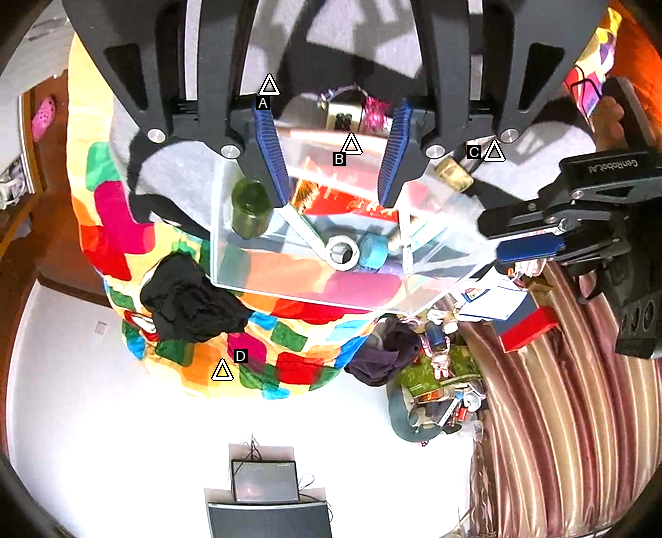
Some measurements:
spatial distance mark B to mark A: 3.2 inches.
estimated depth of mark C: 8.1 inches.
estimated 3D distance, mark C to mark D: 34.7 inches.
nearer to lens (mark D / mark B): Mark B.
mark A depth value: 6.1 inches.
